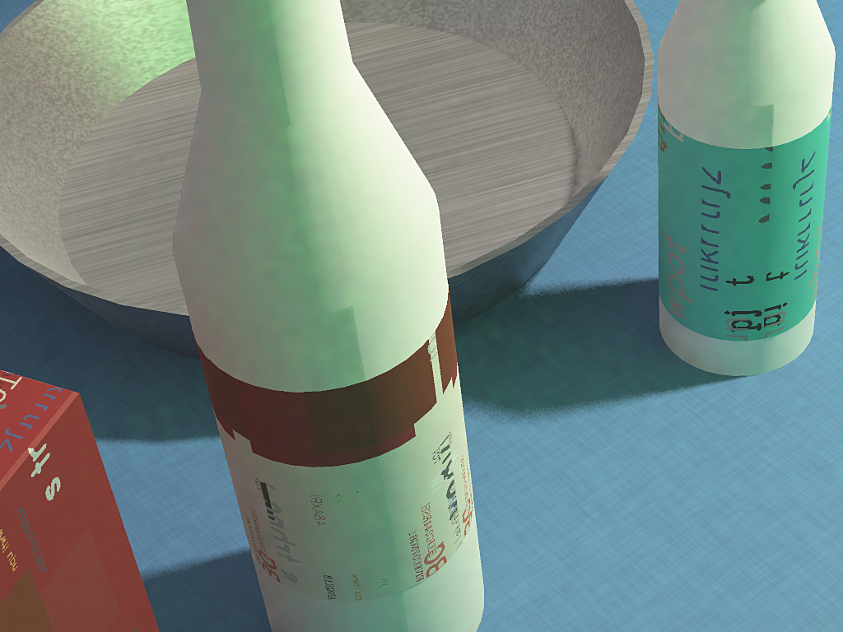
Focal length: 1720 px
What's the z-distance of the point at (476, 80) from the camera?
0.646m
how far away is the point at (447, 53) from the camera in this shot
0.661m
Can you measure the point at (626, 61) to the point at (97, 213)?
0.193m
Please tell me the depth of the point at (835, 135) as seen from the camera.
0.608m
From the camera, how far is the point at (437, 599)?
0.441m
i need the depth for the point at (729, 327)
0.514m
